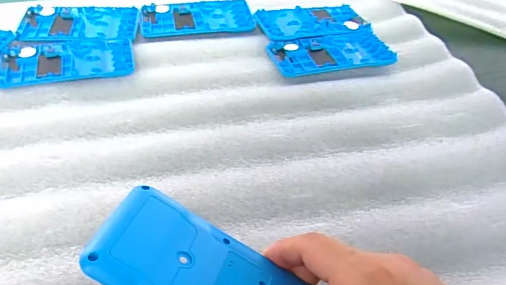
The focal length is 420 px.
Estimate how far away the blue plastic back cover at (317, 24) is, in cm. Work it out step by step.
Opposite edges: (258, 26), (360, 16)
Real span ~ 11.1 cm
Span in the image = sqrt((360 - 258)**2 + (26 - 16)**2) = 102 px
Depth = focal length * real span / span in the image = 420 * 11.1 / 102 = 45.7 cm
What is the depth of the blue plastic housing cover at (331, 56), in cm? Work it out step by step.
Opposite edges: (272, 62), (387, 46)
Real span ~ 11.5 cm
Span in the image = sqrt((387 - 272)**2 + (62 - 46)**2) = 116 px
Depth = focal length * real span / span in the image = 420 * 11.5 / 116 = 41.6 cm
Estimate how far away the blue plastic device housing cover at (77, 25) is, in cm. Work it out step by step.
Opposite edges: (19, 23), (138, 23)
Real span ~ 12.1 cm
Span in the image = 138 - 19 = 119 px
Depth = focal length * real span / span in the image = 420 * 12.1 / 119 = 42.7 cm
